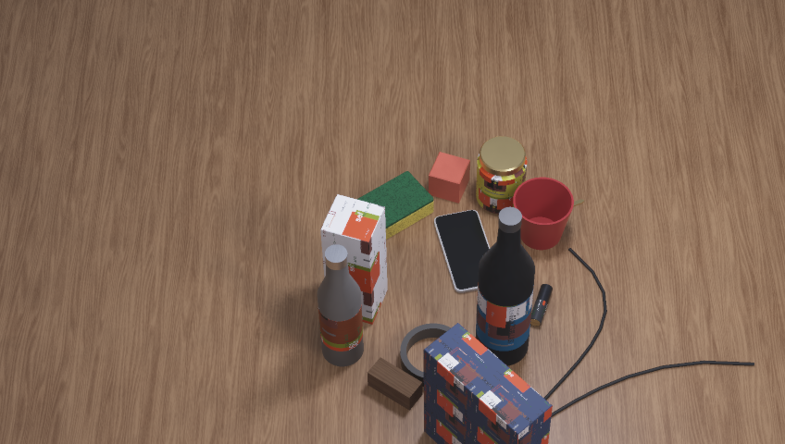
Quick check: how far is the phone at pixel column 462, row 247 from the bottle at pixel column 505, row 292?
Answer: 27 centimeters
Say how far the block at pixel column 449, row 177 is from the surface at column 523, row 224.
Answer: 15 centimeters
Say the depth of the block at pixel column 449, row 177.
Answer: 254 centimeters
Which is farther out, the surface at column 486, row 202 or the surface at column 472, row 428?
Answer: The surface at column 486, row 202
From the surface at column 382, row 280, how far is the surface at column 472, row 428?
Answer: 32 centimeters
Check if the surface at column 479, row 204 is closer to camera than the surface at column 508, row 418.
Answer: No
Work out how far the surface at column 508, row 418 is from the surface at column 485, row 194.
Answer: 51 centimeters
